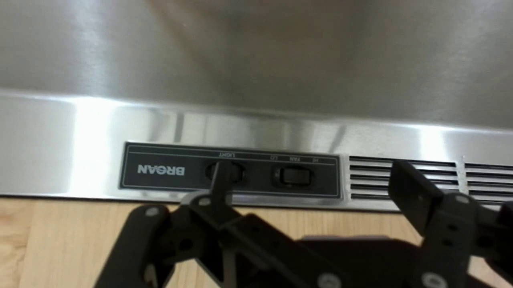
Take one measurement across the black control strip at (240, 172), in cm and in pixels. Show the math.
Physical size ≈ 14.4 cm
Endpoints: (122, 165), (339, 178)
Size in the image = √((339 − 122)² + (178 − 165)²) = 217 px
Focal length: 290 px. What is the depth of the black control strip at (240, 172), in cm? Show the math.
Depth = focal length × physical size / size in the image = 290 × 14.4 / 217 = 19.2 cm
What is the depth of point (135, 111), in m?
0.195
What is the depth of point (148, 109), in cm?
19.7
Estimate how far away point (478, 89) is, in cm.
18.7
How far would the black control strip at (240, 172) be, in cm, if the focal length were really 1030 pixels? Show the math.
Depth = focal length × physical size / size in the image = 1030 × 14.4 / 217 = 68.4 cm
